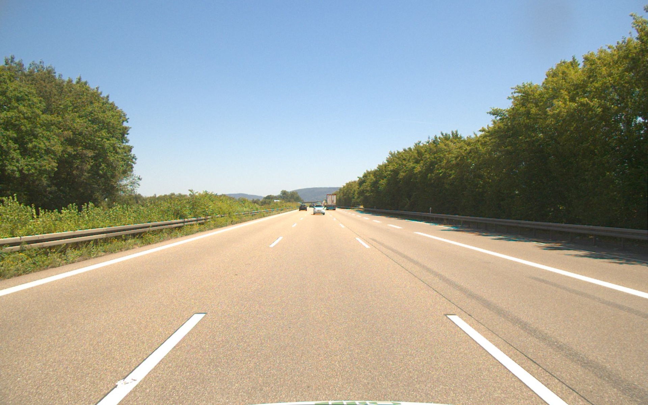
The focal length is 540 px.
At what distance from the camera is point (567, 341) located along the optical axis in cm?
613

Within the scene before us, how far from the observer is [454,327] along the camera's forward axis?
6717 millimetres

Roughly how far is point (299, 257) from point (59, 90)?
194ft

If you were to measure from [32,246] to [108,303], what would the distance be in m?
5.65

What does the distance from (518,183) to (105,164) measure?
50690mm

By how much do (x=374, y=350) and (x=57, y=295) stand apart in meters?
5.91

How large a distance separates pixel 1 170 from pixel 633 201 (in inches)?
2243

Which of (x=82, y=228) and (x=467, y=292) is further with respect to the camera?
(x=82, y=228)

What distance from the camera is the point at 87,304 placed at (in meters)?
8.11

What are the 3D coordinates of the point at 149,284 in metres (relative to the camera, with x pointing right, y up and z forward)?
(-3.36, -1.51, 10.17)

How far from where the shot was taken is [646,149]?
21279 millimetres

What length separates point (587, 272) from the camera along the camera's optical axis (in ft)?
40.8

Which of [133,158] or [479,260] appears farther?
[133,158]

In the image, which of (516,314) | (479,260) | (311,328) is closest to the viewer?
(311,328)

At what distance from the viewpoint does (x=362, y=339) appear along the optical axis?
6.17 metres

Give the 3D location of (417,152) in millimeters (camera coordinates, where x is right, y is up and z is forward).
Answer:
(11049, 5512, 67774)

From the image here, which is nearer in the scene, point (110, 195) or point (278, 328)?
point (278, 328)

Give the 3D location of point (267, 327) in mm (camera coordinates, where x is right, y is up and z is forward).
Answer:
(-767, -1505, 6723)

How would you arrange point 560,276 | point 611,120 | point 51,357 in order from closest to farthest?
point 51,357, point 560,276, point 611,120

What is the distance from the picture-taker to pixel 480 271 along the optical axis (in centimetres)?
1250

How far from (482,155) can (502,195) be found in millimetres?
3407

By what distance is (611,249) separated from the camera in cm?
1893

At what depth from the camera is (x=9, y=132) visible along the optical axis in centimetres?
5166
